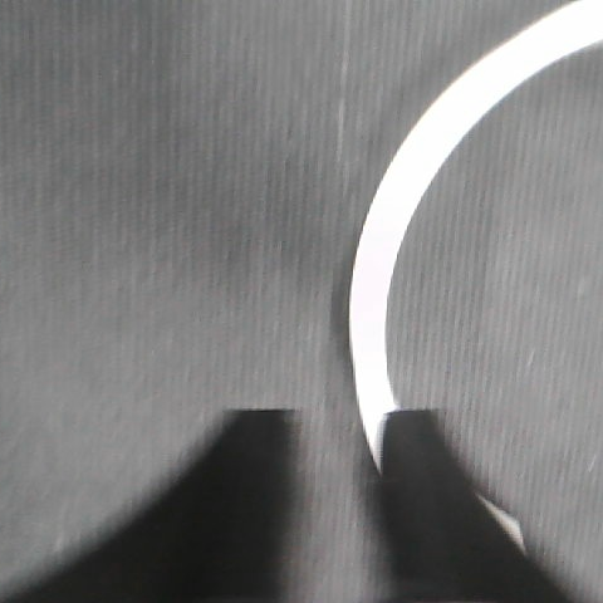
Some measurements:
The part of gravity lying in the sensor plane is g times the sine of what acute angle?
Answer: 13°.
